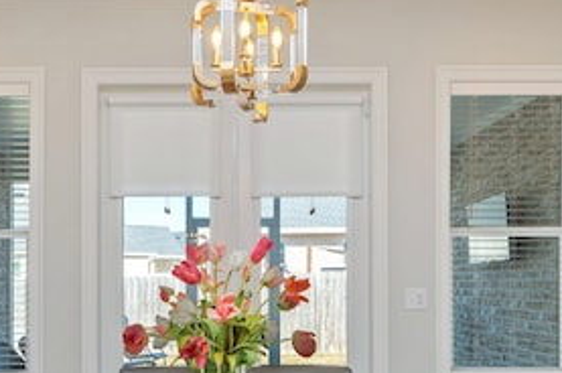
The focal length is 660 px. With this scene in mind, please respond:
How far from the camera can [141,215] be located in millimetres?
3785

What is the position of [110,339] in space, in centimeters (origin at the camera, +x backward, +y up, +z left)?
(-364, -88, 98)

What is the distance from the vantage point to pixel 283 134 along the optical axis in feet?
12.7

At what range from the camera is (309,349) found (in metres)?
2.00

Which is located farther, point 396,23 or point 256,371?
point 396,23

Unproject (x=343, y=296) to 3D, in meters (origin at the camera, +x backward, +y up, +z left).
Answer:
(-3.81, -0.65, -0.36)

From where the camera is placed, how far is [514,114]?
397 centimetres

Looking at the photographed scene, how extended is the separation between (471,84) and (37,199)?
99.2 inches

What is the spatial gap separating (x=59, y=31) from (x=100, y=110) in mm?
486

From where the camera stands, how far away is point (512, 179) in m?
3.95

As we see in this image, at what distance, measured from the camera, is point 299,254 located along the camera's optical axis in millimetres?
3833

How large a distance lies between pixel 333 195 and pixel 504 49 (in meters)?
1.24

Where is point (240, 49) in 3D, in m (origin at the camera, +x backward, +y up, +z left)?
(-2.18, 0.43, 0.14)

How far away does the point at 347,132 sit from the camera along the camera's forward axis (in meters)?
3.90

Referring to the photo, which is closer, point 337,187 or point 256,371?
point 256,371

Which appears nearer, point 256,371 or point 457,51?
point 256,371

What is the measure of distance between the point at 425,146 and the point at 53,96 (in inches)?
82.7

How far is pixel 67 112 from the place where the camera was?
3.73 m

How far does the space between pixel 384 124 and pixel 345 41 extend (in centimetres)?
51

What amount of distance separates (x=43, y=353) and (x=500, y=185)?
2.77m

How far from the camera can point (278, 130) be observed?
153 inches
